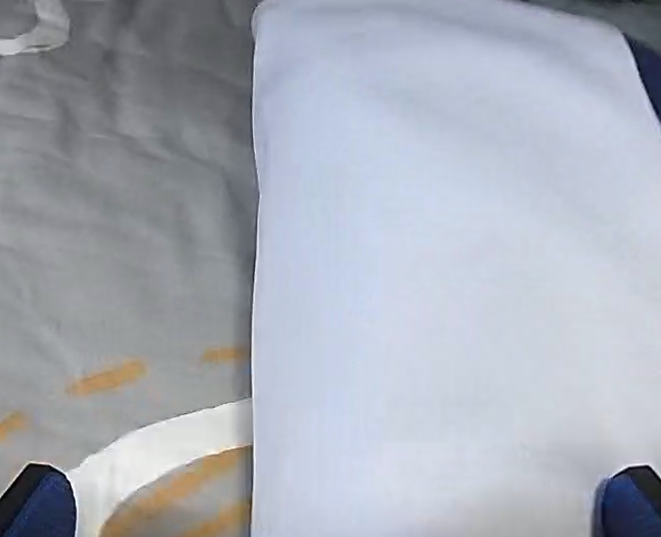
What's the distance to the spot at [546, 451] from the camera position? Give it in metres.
Depth: 0.115 metres.
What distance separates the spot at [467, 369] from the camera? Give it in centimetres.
12.5 centimetres or so.
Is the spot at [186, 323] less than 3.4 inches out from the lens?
no
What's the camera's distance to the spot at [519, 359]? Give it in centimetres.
Maybe 12.7 centimetres.
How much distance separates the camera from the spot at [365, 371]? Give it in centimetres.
I'd say 12.7 centimetres.
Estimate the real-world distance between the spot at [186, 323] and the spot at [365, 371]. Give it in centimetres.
Approximately 7.2 centimetres.
